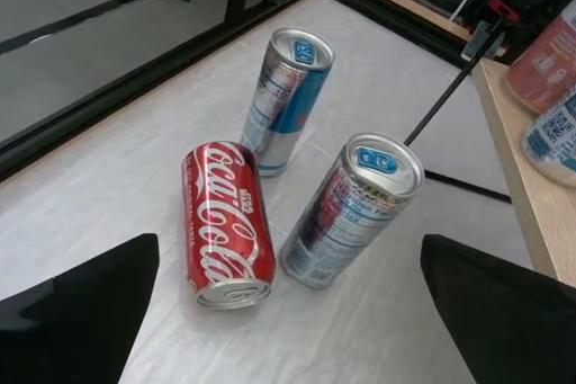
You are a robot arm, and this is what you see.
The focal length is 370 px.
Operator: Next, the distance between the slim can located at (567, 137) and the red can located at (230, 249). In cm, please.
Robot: 21.2 centimetres
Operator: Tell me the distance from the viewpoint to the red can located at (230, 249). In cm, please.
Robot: 24.0 centimetres
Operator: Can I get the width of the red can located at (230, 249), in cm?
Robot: 5.8 centimetres
